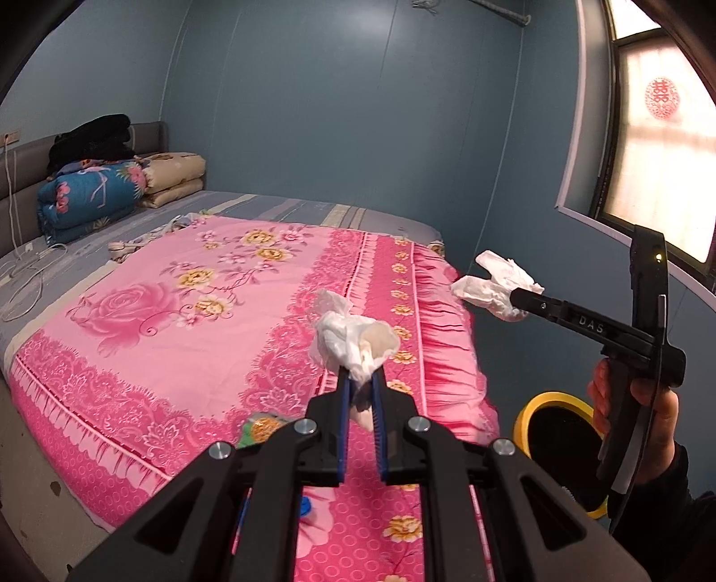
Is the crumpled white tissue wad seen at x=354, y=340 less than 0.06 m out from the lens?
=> No
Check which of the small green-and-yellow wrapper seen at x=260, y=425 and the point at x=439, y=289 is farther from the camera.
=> The point at x=439, y=289
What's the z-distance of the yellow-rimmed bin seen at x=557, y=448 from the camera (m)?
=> 0.402 m
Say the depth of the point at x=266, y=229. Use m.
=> 1.034 m
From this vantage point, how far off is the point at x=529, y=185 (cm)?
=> 107.1 cm
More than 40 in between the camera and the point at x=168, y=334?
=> No
